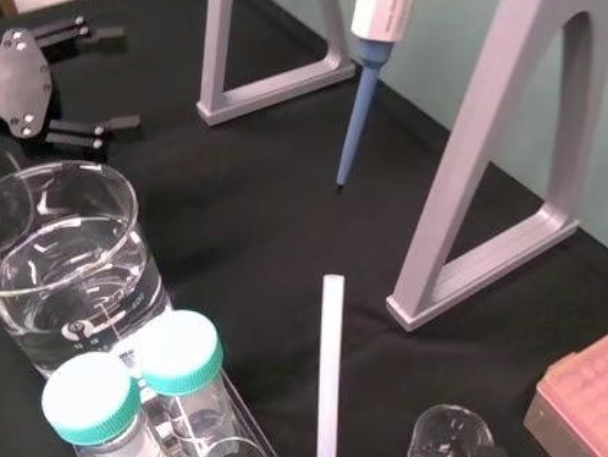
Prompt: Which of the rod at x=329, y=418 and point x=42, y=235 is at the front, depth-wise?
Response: the rod at x=329, y=418

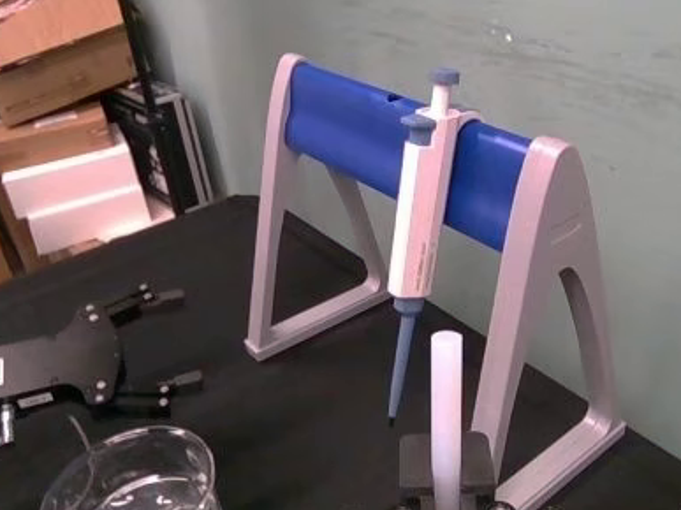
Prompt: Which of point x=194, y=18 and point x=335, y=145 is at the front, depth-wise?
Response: point x=335, y=145

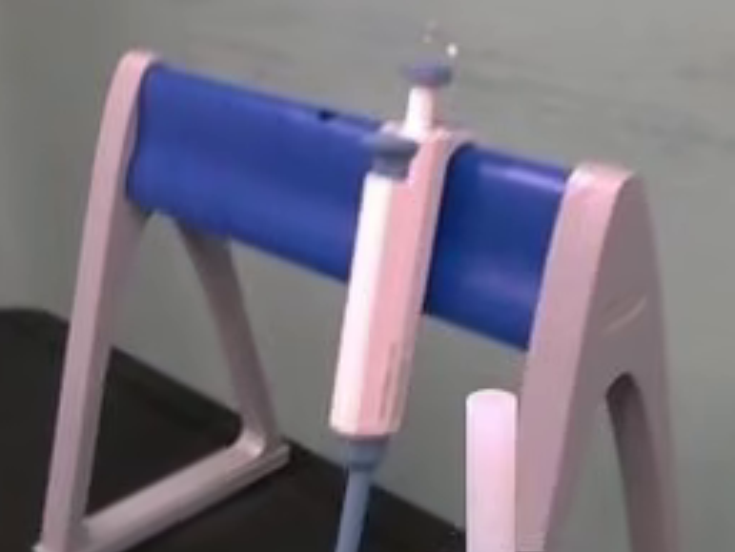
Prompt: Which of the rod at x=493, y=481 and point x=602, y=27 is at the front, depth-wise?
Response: the rod at x=493, y=481

